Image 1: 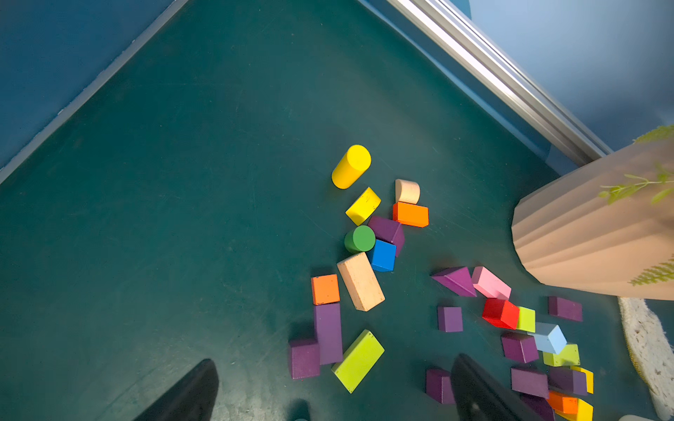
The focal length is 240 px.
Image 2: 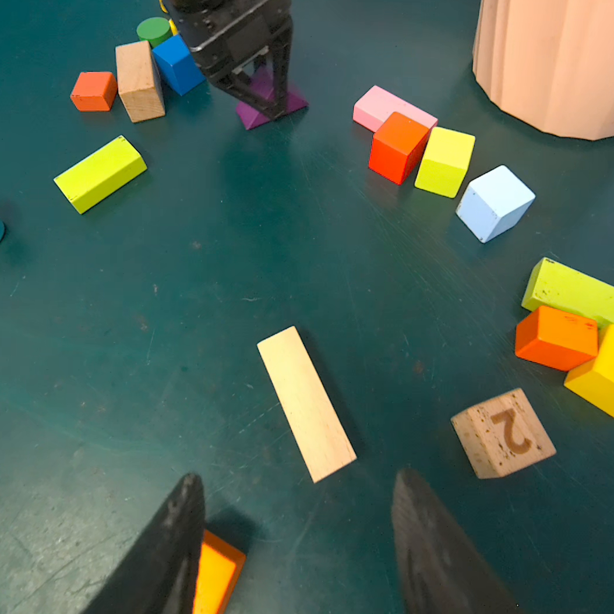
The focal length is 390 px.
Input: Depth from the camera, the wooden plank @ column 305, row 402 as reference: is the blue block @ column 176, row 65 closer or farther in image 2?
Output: farther
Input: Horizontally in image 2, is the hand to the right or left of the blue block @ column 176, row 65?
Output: right
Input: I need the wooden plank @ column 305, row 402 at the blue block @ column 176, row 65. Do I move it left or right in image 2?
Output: left
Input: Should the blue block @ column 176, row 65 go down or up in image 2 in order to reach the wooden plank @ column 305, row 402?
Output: down
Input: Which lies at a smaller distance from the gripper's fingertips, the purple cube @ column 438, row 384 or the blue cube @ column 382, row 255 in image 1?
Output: the blue cube
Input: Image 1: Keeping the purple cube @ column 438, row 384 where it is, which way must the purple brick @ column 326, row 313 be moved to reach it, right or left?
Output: right
